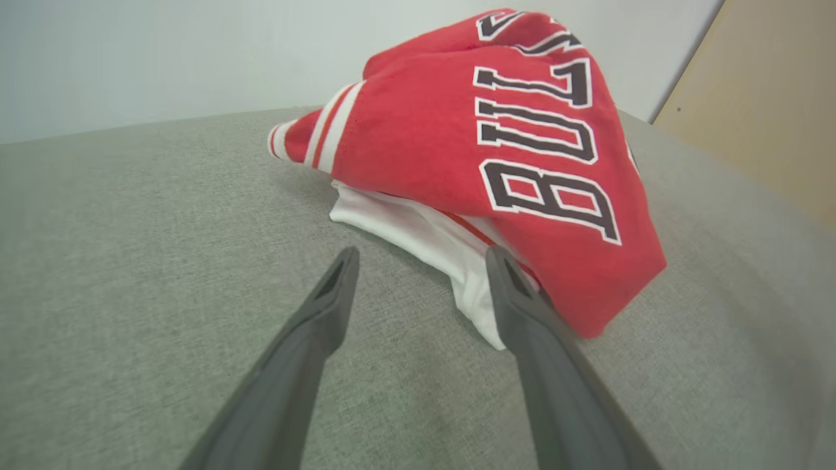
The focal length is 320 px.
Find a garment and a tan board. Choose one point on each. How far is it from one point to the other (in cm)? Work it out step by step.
Garment: at (483, 150), depth: about 14.2 cm
Tan board: at (763, 98), depth: about 82.3 cm
Gap in the image plane: about 102.4 cm
Depth gap = 82.3 - 14.2 = 68.1 cm
Distance = sqrt(gap in the image plane^2 + depth gap^2) = sqrt(102.4^2 + 68.1^2) = 123.0 cm
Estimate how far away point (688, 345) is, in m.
0.183
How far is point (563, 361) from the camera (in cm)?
6.8
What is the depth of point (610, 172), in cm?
14.9
